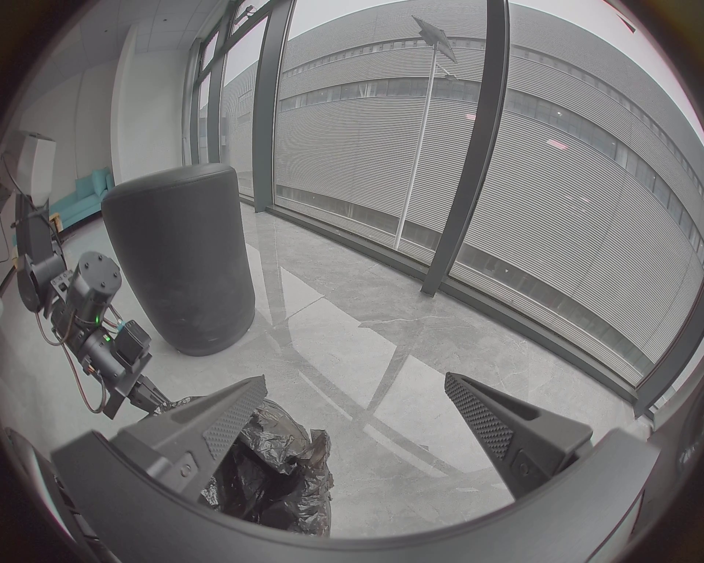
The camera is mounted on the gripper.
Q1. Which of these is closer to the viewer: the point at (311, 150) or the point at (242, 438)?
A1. The point at (242, 438).

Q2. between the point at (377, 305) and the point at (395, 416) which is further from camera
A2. The point at (377, 305).

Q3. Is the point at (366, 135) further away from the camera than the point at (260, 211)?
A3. No.

